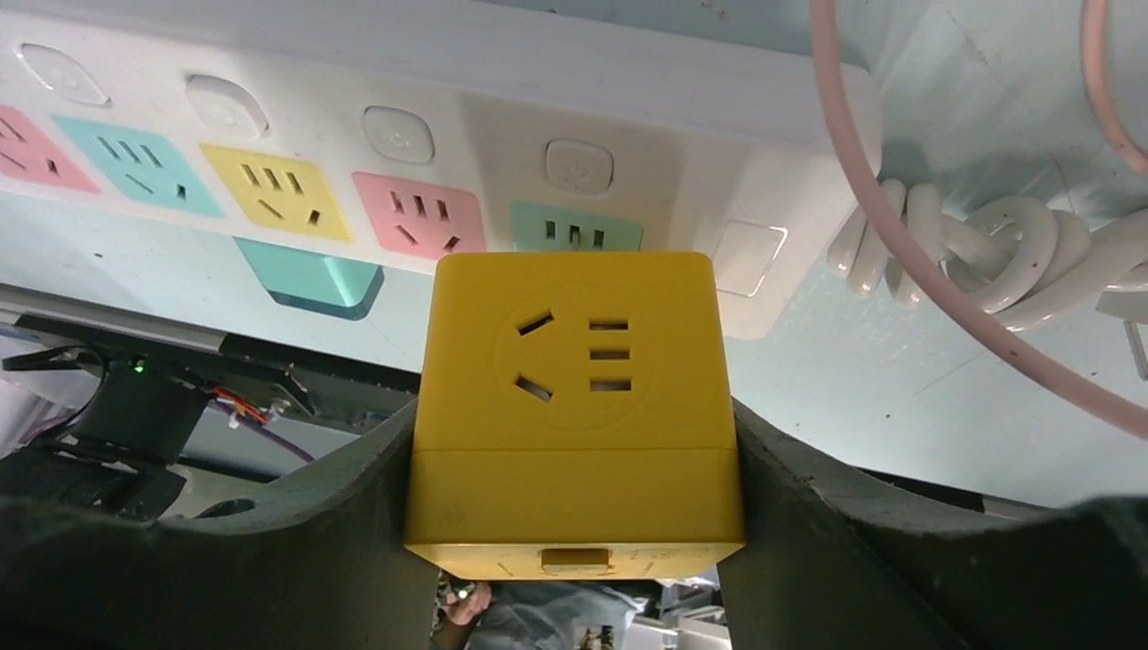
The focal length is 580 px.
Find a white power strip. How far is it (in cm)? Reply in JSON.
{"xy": [676, 125], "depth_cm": 11.5}
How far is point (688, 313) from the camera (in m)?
0.111
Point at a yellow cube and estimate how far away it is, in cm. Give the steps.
Position in the image: (576, 484)
Endpoints: (417, 415), (731, 415)
Span in the image = 731 - 417 = 314 px
True span ~ 5.6 cm
Depth = focal length * true span / span in the image = 580 * 5.6 / 314 = 10.3 cm
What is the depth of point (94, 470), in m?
0.352
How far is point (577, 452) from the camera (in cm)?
10.0
